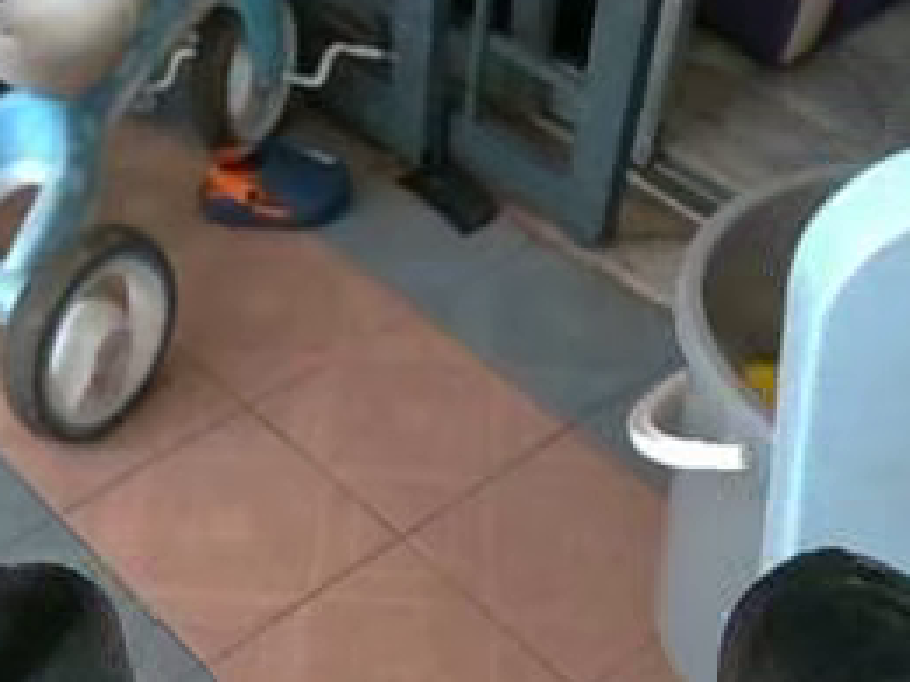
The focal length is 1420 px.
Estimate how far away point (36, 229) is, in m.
1.16
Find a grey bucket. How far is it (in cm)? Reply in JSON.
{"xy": [701, 424], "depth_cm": 85.3}
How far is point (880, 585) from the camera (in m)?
0.10
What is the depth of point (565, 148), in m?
1.34
